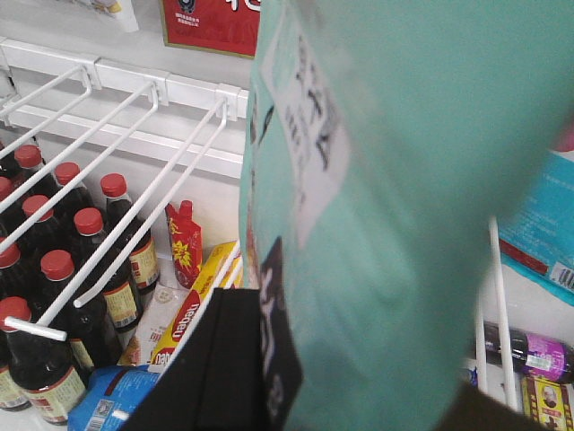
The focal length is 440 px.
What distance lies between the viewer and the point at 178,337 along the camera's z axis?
1.930 ft

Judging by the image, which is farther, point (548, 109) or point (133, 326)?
point (133, 326)

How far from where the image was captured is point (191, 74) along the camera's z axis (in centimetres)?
51.5

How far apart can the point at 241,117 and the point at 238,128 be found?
0.044 m

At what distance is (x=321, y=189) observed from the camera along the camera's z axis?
7.5cm

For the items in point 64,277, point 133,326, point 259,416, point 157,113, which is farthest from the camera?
point 133,326

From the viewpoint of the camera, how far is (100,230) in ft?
1.788

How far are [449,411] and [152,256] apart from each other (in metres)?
0.656

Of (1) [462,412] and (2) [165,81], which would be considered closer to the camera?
(1) [462,412]

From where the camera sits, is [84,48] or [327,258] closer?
[327,258]

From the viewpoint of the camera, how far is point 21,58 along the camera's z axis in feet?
1.770

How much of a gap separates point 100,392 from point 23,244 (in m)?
0.202

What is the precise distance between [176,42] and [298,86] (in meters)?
0.397

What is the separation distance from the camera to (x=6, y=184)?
572mm

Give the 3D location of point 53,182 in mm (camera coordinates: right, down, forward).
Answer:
(-326, -28, 613)

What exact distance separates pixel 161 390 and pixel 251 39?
0.391 meters

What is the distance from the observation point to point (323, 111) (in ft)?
0.256

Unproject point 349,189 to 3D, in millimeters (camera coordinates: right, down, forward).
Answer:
(9, -2, 67)

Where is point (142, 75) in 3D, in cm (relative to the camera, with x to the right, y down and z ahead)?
(-17.0, -14.5, 50.9)

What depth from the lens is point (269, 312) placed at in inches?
3.47

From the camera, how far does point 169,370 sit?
0.263 feet

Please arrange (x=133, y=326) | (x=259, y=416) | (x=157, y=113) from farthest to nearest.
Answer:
1. (x=133, y=326)
2. (x=157, y=113)
3. (x=259, y=416)
